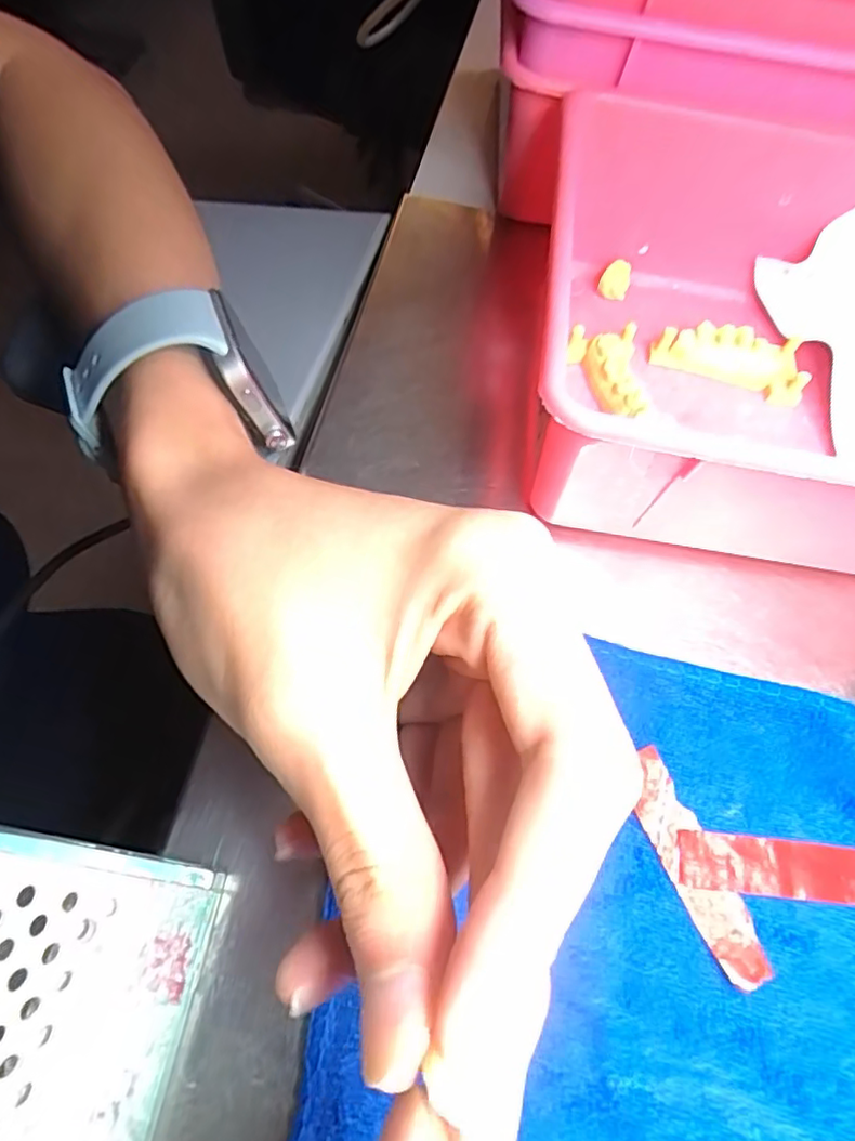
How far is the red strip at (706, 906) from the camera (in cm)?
17.2
